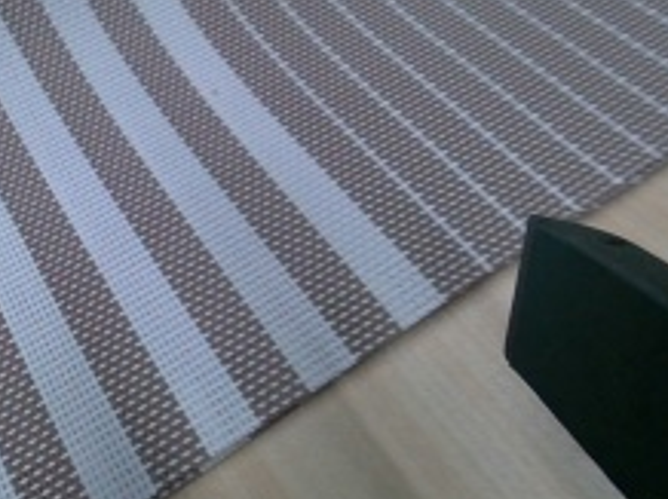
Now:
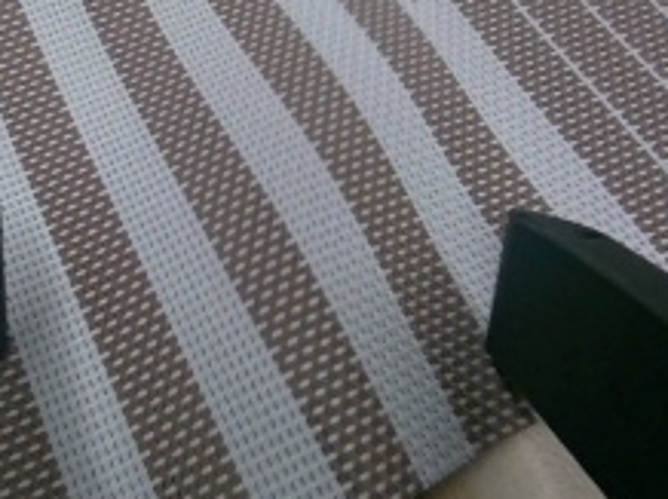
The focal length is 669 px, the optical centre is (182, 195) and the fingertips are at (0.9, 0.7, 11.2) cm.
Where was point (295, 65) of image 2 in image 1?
[114, 156]
